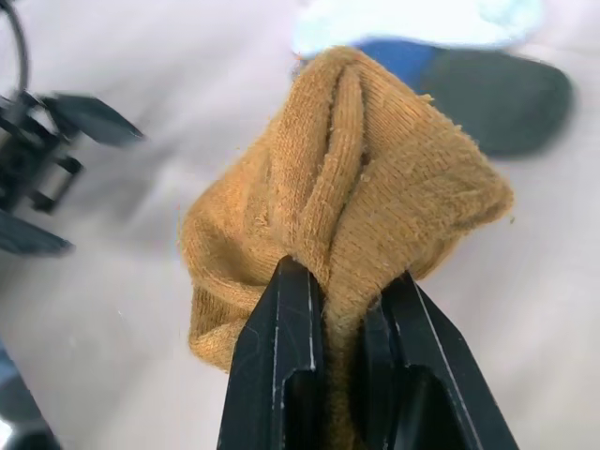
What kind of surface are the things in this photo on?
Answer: They are on a plain, whitish surface.
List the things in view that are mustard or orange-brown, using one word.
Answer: cloth
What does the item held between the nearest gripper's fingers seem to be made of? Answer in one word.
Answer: fabric
Not the pixel distance, the real one: how far is the mustard sock at (347, 187) from the spot at pixel (461, 227), in cm? Round it.
Answer: 2 centimeters.
Camera-to-spot at pixel (443, 213) range, in cm? Round it.
Answer: 7 centimeters.
